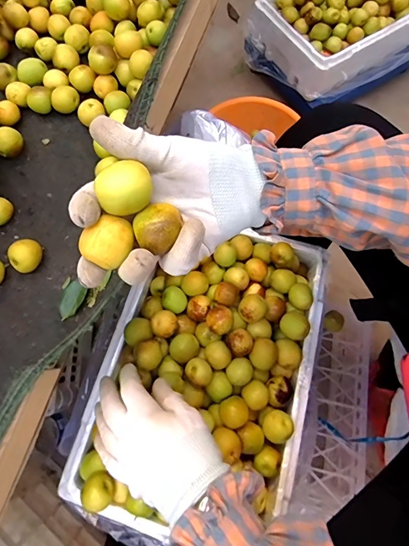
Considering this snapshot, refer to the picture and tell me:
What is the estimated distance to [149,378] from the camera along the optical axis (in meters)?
0.471

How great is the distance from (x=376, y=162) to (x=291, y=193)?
6.5 cm

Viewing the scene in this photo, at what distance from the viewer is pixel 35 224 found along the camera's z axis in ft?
1.359

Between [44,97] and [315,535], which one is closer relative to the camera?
[315,535]

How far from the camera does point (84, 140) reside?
0.440 m

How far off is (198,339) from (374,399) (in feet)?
0.984

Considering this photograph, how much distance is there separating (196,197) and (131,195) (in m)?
0.052

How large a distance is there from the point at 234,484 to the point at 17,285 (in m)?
0.284

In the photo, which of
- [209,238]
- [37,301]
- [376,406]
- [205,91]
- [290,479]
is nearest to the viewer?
[209,238]

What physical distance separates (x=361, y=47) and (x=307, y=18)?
13.4cm

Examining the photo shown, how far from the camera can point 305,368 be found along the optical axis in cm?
48.8

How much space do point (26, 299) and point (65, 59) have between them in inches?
12.30

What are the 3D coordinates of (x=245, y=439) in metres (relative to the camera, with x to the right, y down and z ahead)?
(0.047, 0.187, 0.458)

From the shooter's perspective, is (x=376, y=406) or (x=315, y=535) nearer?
(x=315, y=535)

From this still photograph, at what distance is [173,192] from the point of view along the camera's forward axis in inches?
10.00

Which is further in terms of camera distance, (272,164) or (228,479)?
(228,479)

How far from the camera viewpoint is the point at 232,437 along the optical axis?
17.55 inches

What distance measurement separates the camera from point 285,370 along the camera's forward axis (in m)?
0.495

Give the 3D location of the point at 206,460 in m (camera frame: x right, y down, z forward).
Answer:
(0.001, 0.147, 0.322)

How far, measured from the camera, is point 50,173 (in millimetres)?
431

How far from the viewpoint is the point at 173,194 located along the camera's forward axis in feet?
0.836

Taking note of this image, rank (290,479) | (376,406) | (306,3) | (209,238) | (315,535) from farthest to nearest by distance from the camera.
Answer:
(306,3) → (376,406) → (290,479) → (315,535) → (209,238)

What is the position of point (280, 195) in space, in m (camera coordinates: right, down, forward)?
(0.058, -0.061, 0.273)
